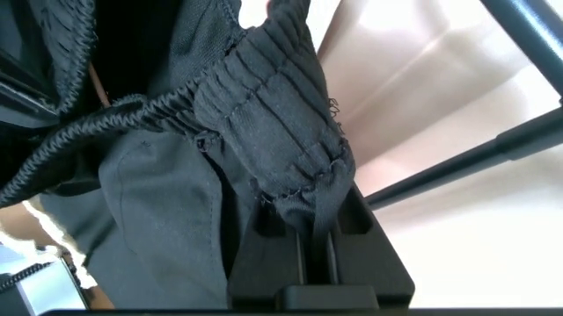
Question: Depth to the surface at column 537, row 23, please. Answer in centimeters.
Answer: Its depth is about 16.6 cm.

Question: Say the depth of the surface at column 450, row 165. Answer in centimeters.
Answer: I'd estimate 25.7 cm.

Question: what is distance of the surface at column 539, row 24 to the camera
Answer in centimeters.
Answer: Looks like 16.6 cm.

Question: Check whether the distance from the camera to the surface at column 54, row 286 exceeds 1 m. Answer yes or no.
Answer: No.

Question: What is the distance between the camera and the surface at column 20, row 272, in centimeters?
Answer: It's 70.8 cm away.

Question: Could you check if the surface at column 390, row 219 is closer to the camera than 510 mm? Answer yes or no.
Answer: No.

